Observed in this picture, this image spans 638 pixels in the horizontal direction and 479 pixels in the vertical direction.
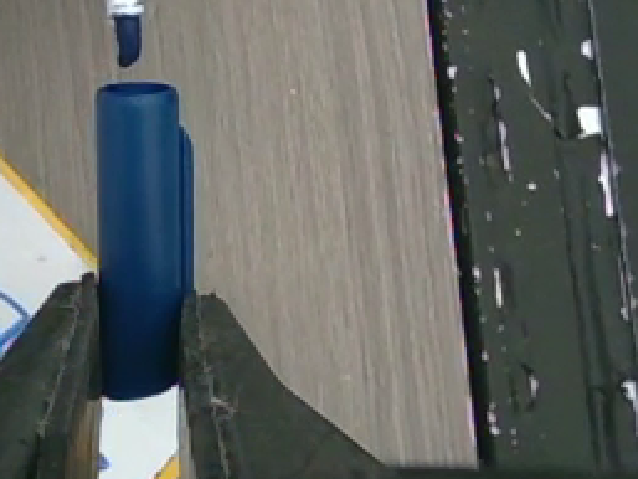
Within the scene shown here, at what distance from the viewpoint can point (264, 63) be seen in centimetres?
43.6

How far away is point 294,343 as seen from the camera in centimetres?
43.0

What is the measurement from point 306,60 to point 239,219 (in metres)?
0.07

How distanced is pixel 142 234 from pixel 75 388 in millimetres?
34

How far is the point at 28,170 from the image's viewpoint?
1.371 feet

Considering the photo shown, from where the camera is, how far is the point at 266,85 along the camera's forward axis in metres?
0.43

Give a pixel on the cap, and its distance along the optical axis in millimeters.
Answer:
(140, 204), 136 millimeters

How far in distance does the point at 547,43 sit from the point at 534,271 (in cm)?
9.4

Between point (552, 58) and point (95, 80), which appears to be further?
point (552, 58)

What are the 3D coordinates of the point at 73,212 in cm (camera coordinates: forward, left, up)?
(42.0, 9.9, 1.1)

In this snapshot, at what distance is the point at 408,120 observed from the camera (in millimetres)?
443

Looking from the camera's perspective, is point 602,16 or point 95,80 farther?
point 602,16

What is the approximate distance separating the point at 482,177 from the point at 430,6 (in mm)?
75

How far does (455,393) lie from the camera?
1.439 feet

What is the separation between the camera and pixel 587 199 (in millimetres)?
451

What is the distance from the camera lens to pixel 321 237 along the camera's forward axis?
0.43 meters

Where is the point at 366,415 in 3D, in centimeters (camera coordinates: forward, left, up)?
(43.3, -1.7, -6.9)
